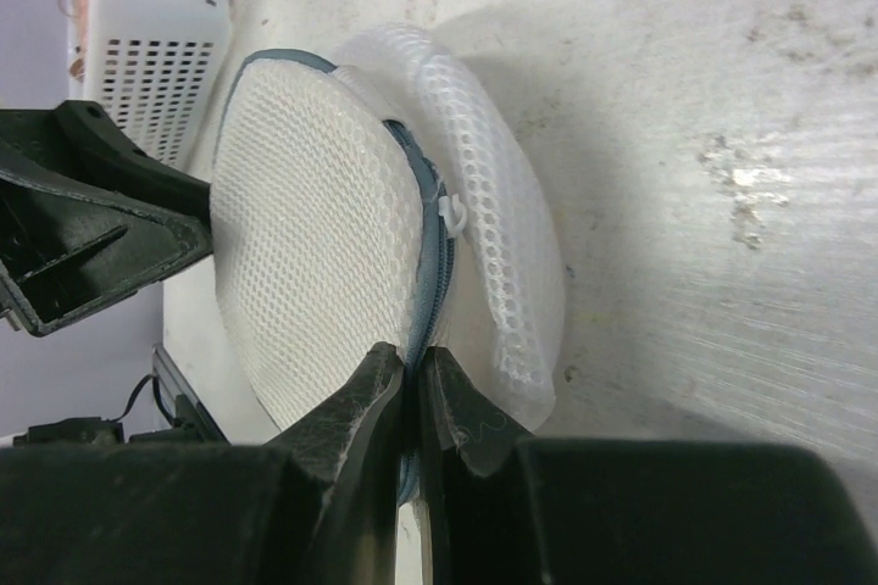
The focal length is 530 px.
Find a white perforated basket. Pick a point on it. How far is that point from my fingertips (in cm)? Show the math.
Where the fingertips would meet: pixel (409, 356), depth ~ 14.9 cm
White perforated basket: pixel (156, 39), depth ~ 39.5 cm
Forward = object depth - fingertip depth = 39.5 - 14.9 = 24.6 cm
Right of the fingertips ~ -19.6 cm
Down from the fingertips ~ -20.8 cm
Total distance = sqrt(forward**2 + right**2 + down**2) = sqrt(24.6**2 + (-19.6)**2 + (-20.8)**2) = 37.7 cm
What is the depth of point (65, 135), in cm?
25.4
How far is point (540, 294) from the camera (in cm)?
14.5
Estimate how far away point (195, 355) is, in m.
0.577
